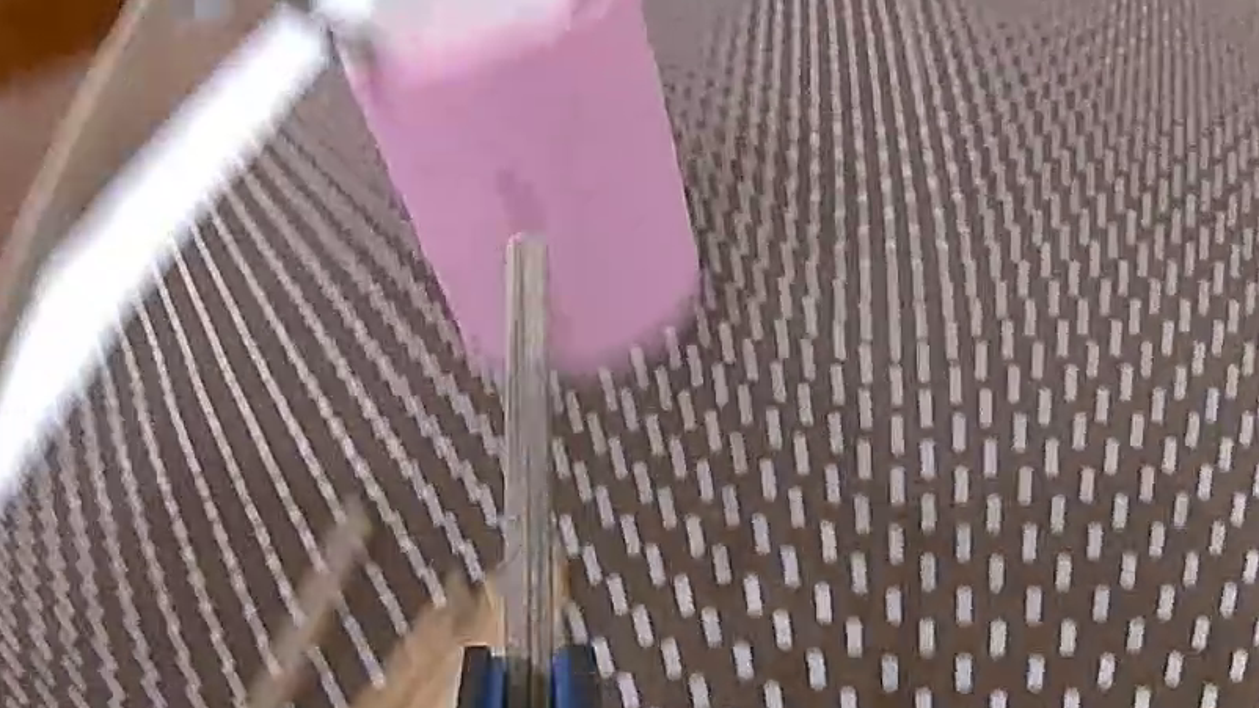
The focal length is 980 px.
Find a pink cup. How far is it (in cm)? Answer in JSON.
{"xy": [507, 85], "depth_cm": 23.2}
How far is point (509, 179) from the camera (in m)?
0.251
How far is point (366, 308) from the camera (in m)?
0.356
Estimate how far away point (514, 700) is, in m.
0.121
